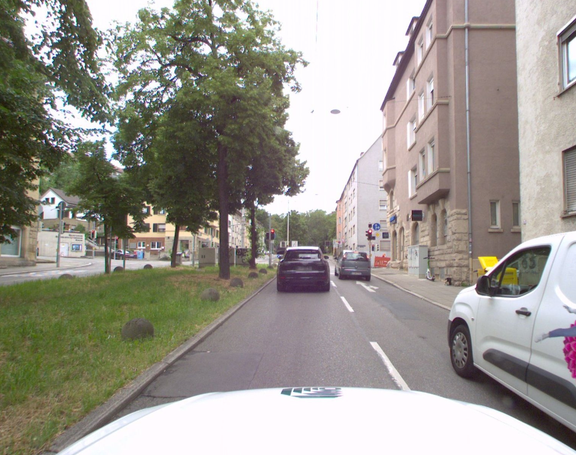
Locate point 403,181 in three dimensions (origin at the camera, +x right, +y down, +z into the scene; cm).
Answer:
(823, -315, 2571)

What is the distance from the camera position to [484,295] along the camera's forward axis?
13.3 ft

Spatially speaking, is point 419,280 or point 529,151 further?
point 419,280

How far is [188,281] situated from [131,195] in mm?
5009

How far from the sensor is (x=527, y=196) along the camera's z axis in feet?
35.2

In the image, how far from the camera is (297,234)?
74.6 metres

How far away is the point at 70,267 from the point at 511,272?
2794 centimetres

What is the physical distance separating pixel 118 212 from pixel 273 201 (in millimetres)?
10882

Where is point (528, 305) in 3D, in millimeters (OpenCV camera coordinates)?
(2183, 700, 3196)

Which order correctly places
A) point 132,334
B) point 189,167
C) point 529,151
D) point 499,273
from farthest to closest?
point 189,167 > point 529,151 > point 132,334 > point 499,273

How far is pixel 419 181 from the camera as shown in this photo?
2035cm

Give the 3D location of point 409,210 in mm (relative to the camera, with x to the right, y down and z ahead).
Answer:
(8106, -1091, 23936)

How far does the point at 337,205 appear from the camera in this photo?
78.7 metres

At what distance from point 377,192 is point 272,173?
36.6 metres

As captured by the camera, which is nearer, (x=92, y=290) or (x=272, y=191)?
(x=92, y=290)

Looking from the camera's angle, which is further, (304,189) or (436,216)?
(304,189)

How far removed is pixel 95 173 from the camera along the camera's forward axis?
15.8 m

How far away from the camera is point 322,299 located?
36.4 ft

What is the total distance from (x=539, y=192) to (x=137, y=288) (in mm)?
11909

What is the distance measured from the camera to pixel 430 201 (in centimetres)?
1969

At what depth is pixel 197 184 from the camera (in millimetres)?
15813

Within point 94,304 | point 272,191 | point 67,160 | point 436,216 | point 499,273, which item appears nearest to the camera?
point 499,273

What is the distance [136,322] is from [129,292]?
4155mm
